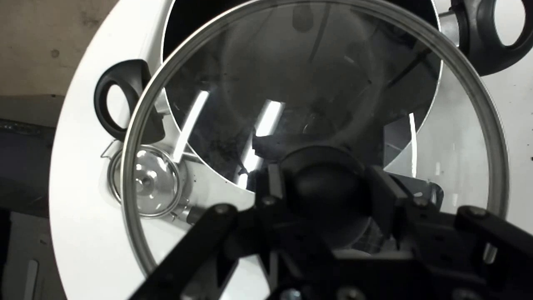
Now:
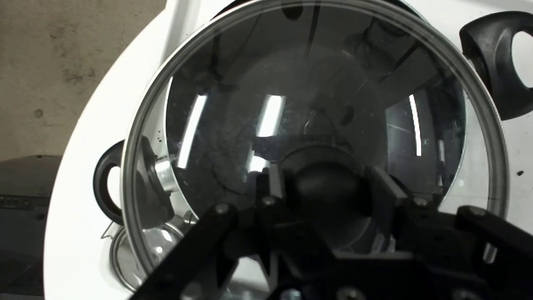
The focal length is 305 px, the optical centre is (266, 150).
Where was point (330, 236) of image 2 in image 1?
moved
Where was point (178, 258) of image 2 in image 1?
on the gripper
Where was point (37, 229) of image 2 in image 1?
[46, 157]
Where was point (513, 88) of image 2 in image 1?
[490, 45]
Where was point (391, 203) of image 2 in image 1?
on the gripper
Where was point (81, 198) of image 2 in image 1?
[86, 124]
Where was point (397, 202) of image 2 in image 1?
on the gripper
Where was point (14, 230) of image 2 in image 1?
[26, 156]
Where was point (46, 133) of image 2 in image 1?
[61, 74]
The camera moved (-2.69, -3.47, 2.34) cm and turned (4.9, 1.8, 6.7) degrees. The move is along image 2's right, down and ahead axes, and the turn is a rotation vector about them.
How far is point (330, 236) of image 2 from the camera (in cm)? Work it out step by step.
Same point in image 1: it moved, so can't triangulate
Estimated depth ≈ 15.5 cm
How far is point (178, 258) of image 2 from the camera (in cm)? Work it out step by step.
Same point in image 1: it moves with the camera, so can't triangulate
Estimated depth ≈ 9.2 cm
